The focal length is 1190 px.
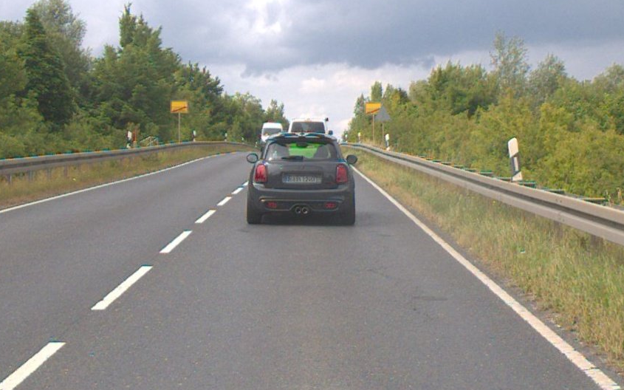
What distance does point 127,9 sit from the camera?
79032 mm

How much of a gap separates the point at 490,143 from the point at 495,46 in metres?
38.8

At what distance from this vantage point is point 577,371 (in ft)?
24.9

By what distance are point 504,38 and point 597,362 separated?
209 feet

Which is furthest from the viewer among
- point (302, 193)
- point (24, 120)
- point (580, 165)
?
point (24, 120)

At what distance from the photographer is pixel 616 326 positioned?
846cm

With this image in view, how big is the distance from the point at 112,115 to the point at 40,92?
1084 inches

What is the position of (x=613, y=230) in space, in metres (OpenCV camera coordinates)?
(2.76, 0.31, 10.93)

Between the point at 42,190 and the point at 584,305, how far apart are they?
60.2 feet

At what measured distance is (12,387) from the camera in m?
7.10

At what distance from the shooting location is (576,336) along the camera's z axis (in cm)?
879

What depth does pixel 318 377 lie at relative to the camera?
289 inches

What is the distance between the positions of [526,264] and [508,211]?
15.7 feet

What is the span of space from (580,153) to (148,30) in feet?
179

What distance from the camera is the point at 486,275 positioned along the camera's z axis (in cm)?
1248

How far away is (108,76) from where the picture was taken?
7384 centimetres

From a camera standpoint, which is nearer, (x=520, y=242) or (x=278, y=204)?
(x=520, y=242)

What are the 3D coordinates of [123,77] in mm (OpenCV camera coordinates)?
(-11469, -6870, 72560)

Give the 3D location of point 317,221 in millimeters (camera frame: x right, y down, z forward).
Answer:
(91, 415, 19333)

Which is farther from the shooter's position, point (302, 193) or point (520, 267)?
point (302, 193)

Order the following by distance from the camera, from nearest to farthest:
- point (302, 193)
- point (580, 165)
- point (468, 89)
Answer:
1. point (302, 193)
2. point (580, 165)
3. point (468, 89)

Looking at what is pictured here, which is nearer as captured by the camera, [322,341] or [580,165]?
[322,341]

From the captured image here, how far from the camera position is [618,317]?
8.63 m
